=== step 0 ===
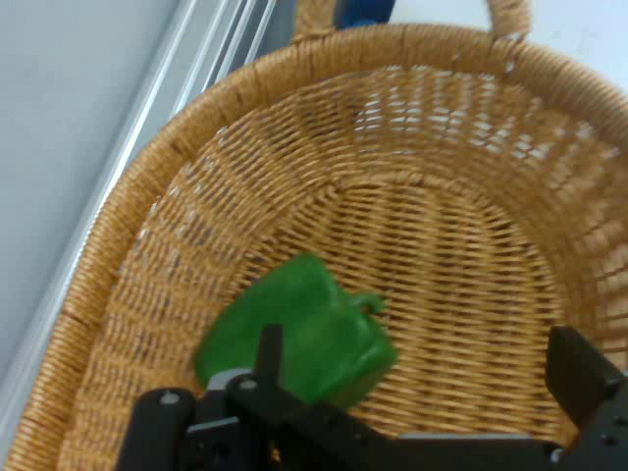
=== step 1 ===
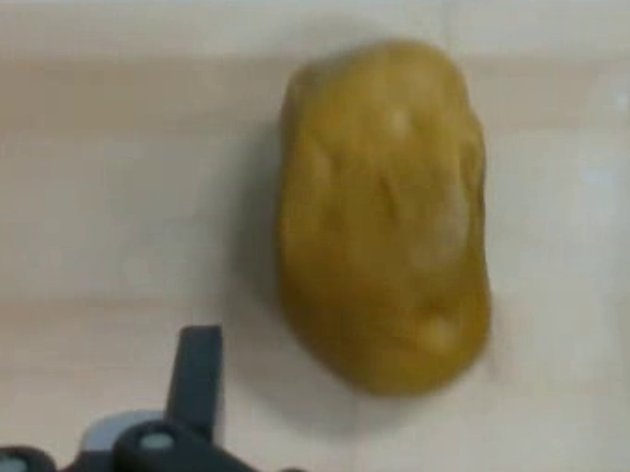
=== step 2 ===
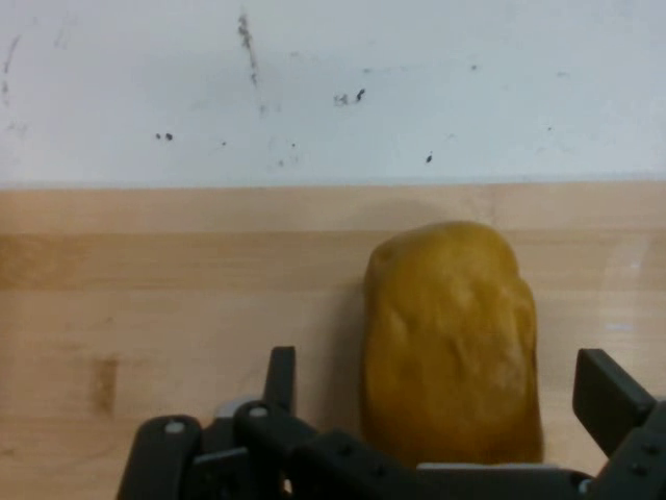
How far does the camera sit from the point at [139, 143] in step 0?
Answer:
0.468 m
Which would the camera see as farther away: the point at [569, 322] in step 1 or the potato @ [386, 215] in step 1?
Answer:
the point at [569, 322] in step 1
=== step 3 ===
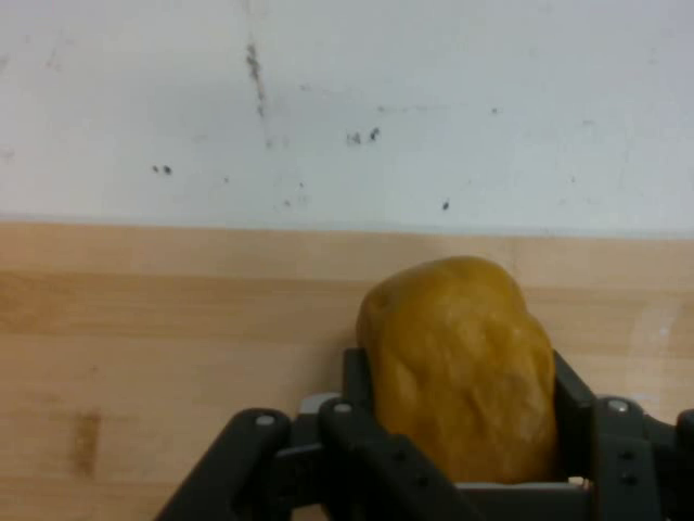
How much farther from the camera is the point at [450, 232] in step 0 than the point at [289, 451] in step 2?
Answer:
0.203 m
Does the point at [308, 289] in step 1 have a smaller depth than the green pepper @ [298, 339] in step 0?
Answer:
no
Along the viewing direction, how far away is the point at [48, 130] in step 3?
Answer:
0.287 m
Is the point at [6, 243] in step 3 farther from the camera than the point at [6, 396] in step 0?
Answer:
no
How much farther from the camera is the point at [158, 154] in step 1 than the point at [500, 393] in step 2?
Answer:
0.147 m
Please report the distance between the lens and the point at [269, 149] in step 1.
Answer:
0.328 m
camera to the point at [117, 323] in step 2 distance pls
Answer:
0.242 m
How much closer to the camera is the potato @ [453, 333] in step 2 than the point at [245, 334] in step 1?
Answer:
0.131 m
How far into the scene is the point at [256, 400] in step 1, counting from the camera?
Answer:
0.313 m
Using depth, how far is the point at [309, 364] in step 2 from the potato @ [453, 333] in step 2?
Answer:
0.068 m
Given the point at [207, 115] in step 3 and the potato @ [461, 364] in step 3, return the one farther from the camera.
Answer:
the point at [207, 115] in step 3
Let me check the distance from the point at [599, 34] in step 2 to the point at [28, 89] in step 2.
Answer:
0.266 m
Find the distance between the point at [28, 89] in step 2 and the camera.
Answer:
0.301 m
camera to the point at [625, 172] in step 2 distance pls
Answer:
0.266 m
